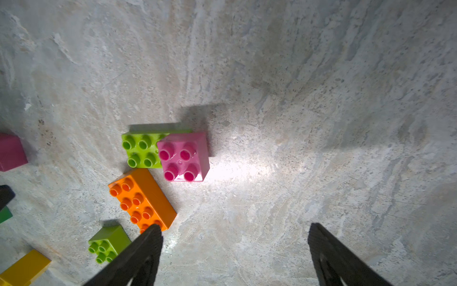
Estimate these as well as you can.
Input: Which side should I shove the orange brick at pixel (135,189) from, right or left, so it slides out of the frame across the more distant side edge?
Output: left
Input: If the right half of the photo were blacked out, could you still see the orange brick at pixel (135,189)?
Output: yes
